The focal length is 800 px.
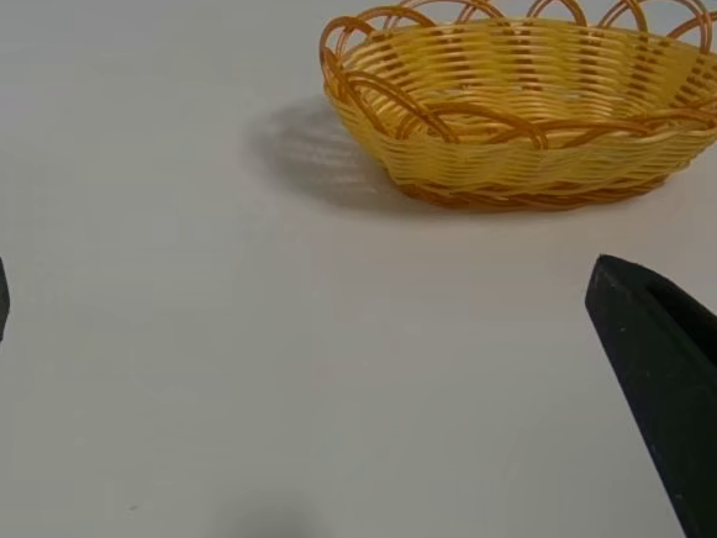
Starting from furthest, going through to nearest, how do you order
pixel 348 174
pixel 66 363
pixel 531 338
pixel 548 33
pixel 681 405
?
pixel 548 33
pixel 348 174
pixel 531 338
pixel 66 363
pixel 681 405

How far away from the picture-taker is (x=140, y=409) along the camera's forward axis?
9.62 inches

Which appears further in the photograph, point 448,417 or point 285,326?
point 285,326

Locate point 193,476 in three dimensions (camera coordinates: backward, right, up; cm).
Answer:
(-22.6, -4.8, -6.1)

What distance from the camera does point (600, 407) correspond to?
261mm

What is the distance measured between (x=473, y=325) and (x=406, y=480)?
0.073 metres

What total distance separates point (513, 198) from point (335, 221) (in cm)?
7.4

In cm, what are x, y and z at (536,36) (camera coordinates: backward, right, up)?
(-39.2, 8.1, 10.8)

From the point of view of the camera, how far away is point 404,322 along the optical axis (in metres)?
0.285

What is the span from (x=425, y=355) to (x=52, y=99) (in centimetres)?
25.0

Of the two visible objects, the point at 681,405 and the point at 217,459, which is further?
the point at 217,459

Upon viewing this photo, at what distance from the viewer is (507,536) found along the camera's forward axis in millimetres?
222

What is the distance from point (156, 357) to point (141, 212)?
0.281 feet

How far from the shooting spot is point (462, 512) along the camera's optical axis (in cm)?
22.6

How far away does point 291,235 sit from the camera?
31.9 cm

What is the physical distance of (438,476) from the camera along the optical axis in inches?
9.26

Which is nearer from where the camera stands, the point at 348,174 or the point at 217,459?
the point at 217,459

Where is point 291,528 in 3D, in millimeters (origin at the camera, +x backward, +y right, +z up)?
(-216, -19, -71)

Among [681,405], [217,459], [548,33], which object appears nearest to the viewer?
[681,405]

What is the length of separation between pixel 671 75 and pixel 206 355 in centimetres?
24.5

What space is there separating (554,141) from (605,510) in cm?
13.7

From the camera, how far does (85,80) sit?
1.369 feet

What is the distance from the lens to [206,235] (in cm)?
31.6
